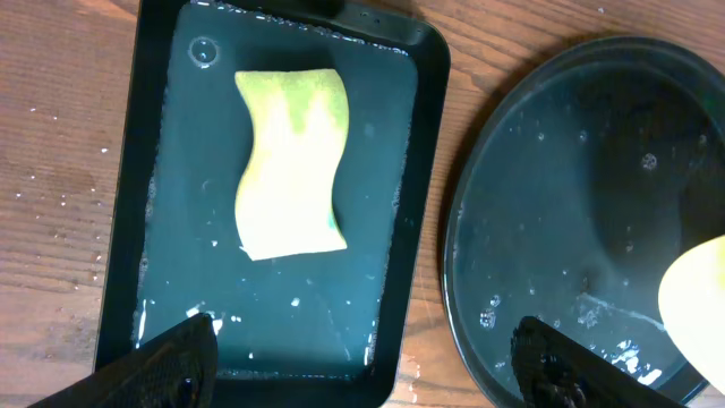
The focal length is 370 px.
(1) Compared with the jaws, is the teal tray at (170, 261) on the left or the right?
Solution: left
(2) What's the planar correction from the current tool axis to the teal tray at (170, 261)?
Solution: left 13.1cm; down 7.1cm
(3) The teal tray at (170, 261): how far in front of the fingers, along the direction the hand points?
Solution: around 13.4cm
